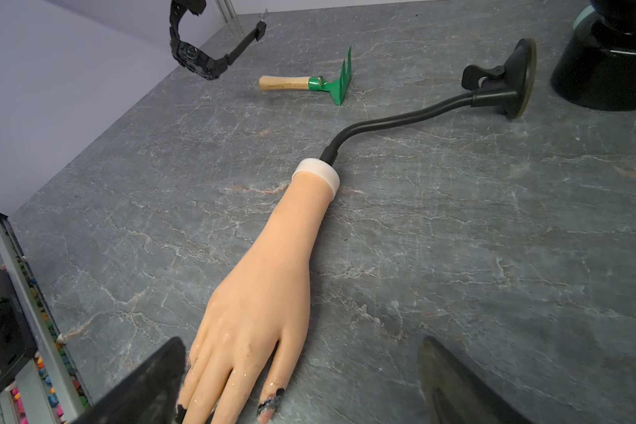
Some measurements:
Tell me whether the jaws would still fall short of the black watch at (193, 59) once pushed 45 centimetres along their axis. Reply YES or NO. NO
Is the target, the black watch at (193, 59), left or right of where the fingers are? left
